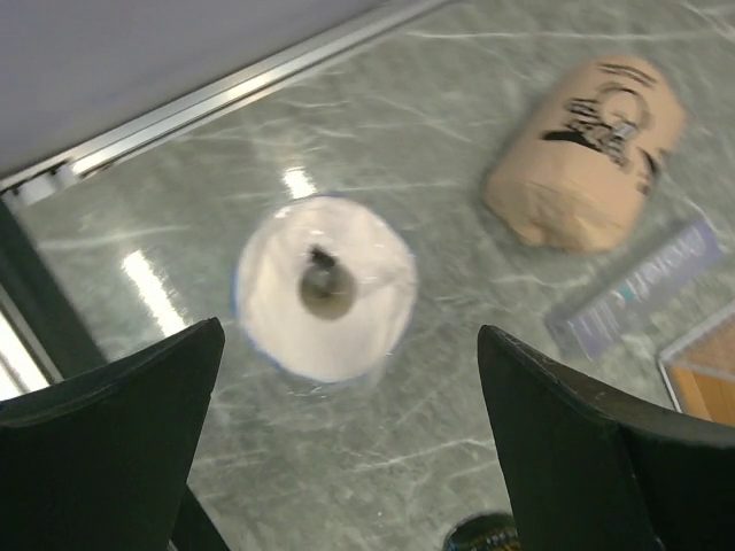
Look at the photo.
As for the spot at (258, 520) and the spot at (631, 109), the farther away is the spot at (258, 520).
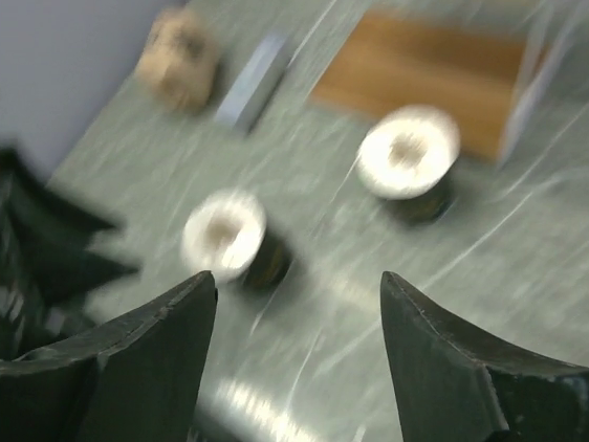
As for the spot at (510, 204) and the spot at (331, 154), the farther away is the spot at (331, 154).
